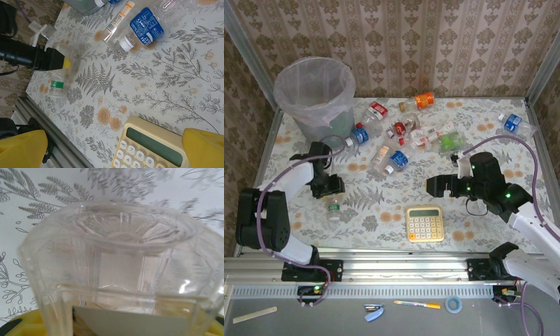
how far from the blue-labelled bottle @ (145, 26) are the gripper tips right now
I need it in inches. Answer in JSON.

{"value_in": 9.2}

How far forward must the end effector still travel before its fingertips draw even with the slim tube @ (119, 17) (inches)? Answer in JSON.

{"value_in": 10.9}

Do you need to move left to be aligned with the slim tube @ (119, 17)? Answer in JSON.

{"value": false}

